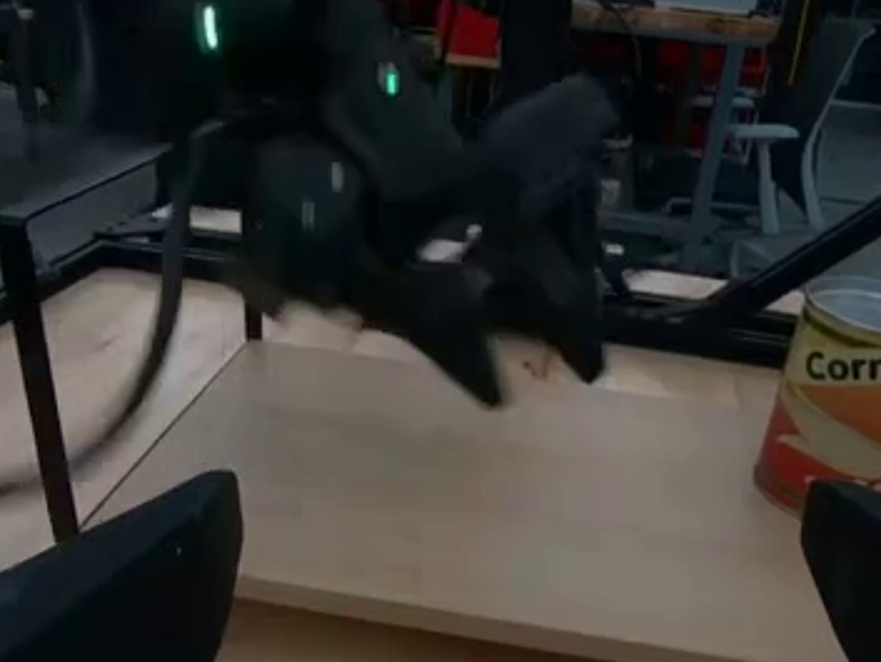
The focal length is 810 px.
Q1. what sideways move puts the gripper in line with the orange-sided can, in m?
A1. That's 0.161 m right.

